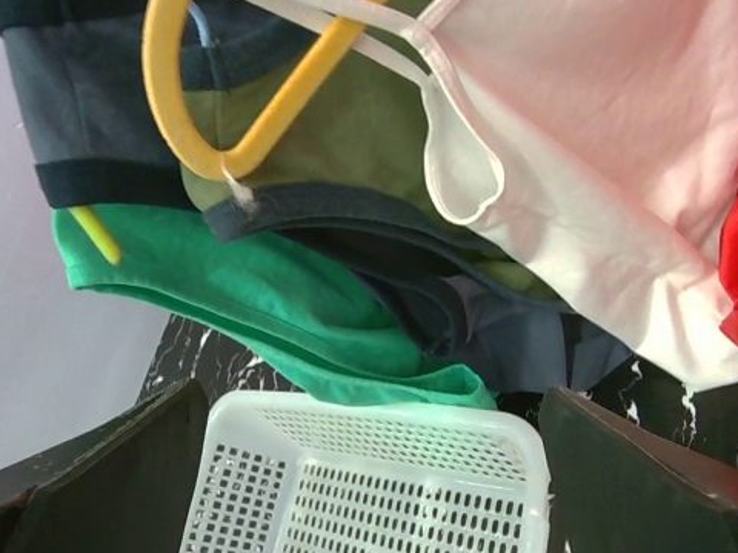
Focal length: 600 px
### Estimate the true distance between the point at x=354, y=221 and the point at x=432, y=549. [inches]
about 12.2 inches

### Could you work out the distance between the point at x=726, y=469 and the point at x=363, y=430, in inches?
about 16.8 inches

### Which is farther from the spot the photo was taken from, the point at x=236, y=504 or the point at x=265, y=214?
the point at x=236, y=504

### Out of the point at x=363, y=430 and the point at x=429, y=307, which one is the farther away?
the point at x=363, y=430

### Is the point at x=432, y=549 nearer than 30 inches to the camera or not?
yes

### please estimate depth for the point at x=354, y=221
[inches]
about 12.3 inches

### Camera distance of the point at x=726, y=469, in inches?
about 3.4 inches

